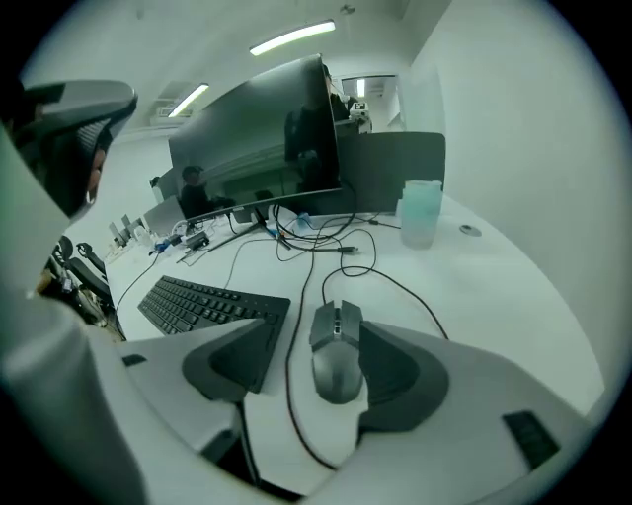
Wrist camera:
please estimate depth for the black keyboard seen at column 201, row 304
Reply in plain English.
About 0.214 meters from the camera.
